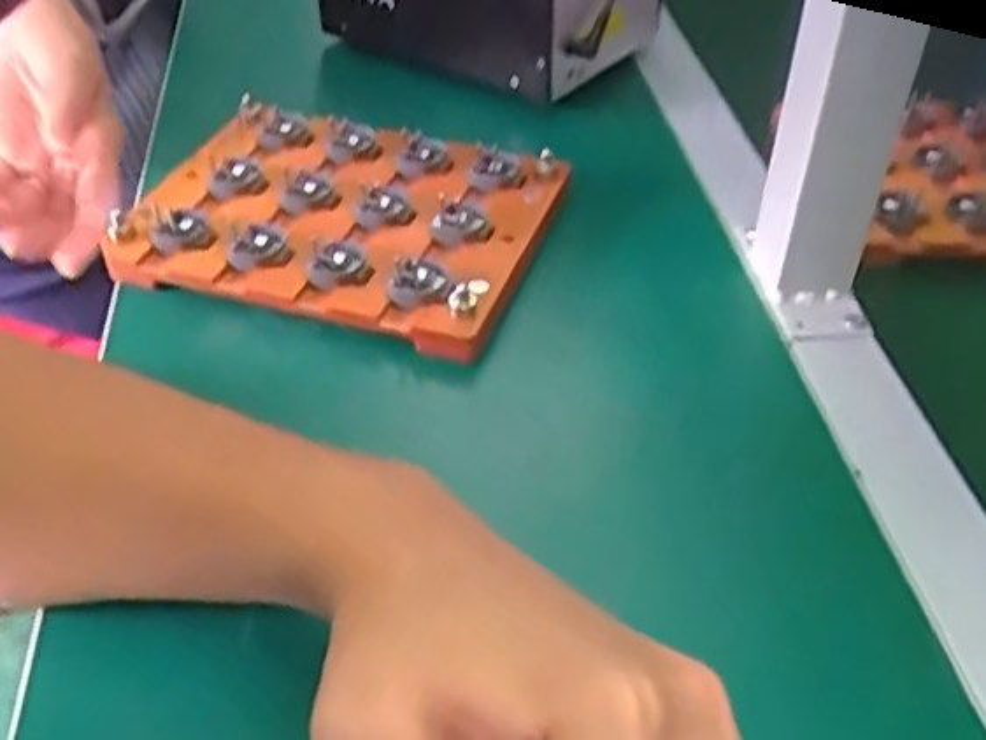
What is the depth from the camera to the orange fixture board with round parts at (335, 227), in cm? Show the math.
Edges: (161, 180), (528, 266)
Physical size across the line of sight ≈ 18.7 cm
Size in pixels = √((528 − 161)² + (266 − 180)²) = 377 px
Focal length ≈ 1050 px
Depth = focal length × physical size / size in pixels = 1050 × 18.7 / 377 = 52.1 cm
